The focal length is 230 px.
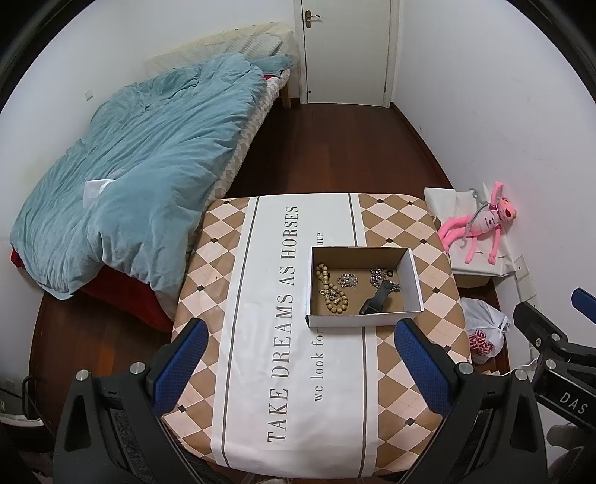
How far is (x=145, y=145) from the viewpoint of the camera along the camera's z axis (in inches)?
24.24

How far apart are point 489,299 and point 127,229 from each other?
122.3 centimetres

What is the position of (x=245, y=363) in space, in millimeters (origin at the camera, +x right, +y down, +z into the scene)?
(-88, 180, 336)

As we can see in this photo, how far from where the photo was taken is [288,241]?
46.7 cm

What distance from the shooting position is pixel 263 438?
0.263 m

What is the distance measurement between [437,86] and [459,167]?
59.2 centimetres

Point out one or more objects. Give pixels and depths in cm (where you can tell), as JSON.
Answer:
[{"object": "open cardboard box", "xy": [363, 320], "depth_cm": 32.8}, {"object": "checked tablecloth", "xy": [395, 231], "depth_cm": 46.7}, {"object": "black wristband", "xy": [376, 301], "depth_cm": 33.5}, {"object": "silver chain", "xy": [376, 276]}]

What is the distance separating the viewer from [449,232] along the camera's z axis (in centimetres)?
72.9

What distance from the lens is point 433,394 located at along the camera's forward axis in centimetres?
6.6

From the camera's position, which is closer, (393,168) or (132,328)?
(132,328)

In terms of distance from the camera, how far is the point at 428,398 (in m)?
0.068

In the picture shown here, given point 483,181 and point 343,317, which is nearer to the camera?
point 343,317

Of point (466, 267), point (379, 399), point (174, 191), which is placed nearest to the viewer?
point (379, 399)

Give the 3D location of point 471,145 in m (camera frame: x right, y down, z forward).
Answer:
(0.853, -0.536, 0.801)

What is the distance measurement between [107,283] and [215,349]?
0.417 metres

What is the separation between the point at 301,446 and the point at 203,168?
60.7 cm

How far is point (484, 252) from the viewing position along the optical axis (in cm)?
68.9

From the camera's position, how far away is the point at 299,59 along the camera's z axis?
151.9 centimetres
